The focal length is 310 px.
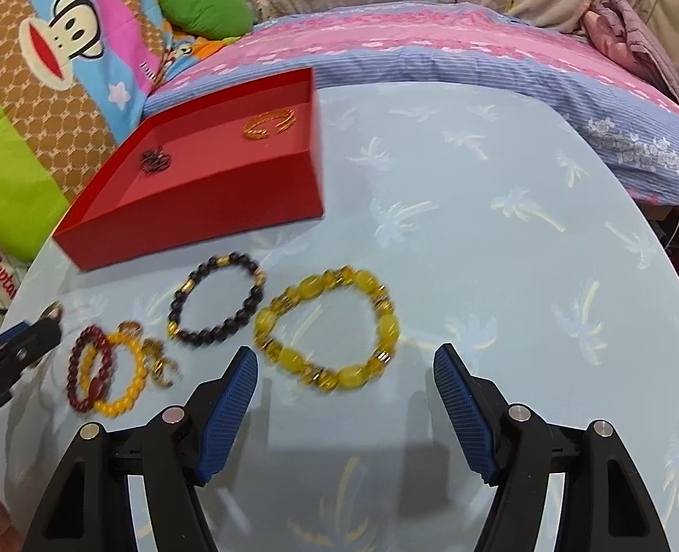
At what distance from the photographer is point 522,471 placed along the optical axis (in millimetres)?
51

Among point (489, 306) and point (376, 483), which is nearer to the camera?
point (376, 483)

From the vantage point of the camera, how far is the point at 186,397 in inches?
5.65

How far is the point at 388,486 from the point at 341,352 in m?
0.067

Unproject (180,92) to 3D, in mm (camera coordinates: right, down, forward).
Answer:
(-292, -332, 446)

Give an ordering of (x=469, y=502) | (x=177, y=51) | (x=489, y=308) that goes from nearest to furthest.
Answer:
(x=469, y=502)
(x=489, y=308)
(x=177, y=51)

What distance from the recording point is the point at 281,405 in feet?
0.447

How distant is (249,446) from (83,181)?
1.574 feet

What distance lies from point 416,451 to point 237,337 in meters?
0.108

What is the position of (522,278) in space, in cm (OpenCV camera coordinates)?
(10.3, 0.1, 15.6)

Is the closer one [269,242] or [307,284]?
[307,284]

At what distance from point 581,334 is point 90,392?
0.943 feet

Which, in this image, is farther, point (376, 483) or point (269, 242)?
point (269, 242)

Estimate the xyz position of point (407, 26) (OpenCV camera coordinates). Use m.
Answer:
(0.161, -0.599, 0.565)

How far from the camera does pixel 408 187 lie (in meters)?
0.216

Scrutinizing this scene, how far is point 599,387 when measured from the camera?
0.108m

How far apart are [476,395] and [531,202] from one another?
0.171 meters

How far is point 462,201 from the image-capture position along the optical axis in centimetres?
20.0

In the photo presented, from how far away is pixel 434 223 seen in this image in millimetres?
191

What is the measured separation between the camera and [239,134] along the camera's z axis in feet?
1.070

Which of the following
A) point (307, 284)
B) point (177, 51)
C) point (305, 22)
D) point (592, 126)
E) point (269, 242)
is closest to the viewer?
point (307, 284)

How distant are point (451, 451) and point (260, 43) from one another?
0.841 metres

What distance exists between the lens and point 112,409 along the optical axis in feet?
0.450
